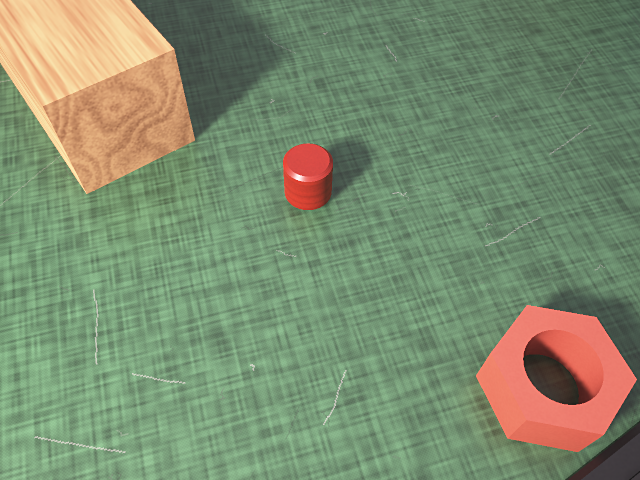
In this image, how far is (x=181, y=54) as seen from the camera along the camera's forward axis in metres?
0.293

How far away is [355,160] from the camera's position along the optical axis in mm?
258

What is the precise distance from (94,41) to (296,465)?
166 mm

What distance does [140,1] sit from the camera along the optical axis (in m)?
0.314

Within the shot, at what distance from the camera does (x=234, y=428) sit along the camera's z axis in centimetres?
19.6

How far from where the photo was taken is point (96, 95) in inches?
8.48

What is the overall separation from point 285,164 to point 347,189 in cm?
3.2

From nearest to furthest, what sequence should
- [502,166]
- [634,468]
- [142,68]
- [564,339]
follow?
1. [634,468]
2. [564,339]
3. [142,68]
4. [502,166]

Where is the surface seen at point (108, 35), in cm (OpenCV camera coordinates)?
(-7.9, -7.6, 22.5)

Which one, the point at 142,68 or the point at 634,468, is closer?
the point at 634,468

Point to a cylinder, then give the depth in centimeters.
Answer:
[308, 176], 22.6 centimeters

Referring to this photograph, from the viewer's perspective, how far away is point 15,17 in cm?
23.0

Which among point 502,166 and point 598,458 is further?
point 502,166

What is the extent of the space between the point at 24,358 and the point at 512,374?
0.162 metres

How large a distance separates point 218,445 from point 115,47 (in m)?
0.145

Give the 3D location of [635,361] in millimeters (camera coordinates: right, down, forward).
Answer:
(110, 42, 211)

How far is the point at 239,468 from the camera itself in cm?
18.9

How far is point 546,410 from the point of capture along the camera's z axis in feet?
0.590
